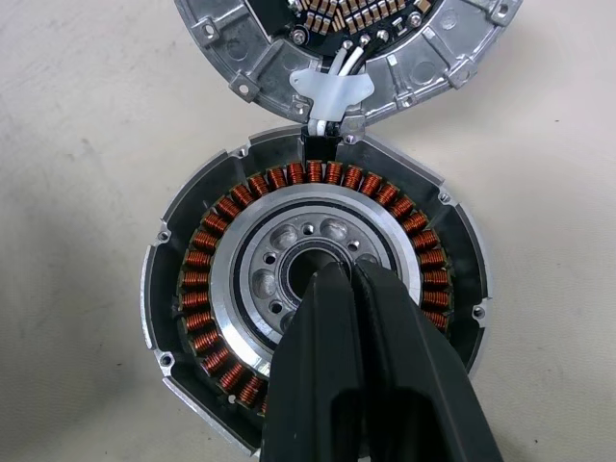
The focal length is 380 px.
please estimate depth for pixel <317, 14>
~0.100 meters
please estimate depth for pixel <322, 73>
~0.104 meters
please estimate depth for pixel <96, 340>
~0.120 meters
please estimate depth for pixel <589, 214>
~0.133 meters
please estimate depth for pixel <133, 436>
~0.111 meters
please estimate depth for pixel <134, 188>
~0.137 meters
